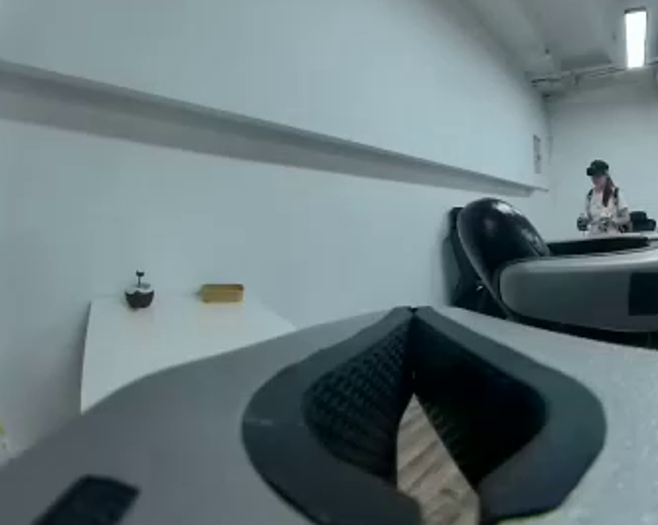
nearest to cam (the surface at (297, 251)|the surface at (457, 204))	surface at (297, 251)
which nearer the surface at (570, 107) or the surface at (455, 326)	surface at (455, 326)
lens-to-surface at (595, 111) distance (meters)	2.8
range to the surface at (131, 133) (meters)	1.0
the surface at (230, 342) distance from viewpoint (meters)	0.9
